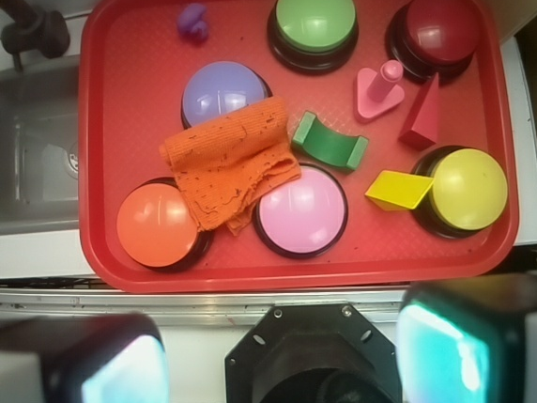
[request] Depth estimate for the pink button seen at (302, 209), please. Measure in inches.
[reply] 10.2 inches
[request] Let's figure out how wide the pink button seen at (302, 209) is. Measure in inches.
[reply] 3.1 inches
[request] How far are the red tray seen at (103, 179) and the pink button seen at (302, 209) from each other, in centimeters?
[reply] 19.2 centimeters
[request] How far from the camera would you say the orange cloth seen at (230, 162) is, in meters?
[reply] 0.262 meters
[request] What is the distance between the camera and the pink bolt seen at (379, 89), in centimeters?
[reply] 26.1 centimeters
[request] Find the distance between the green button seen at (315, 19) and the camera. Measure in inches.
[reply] 10.3 inches
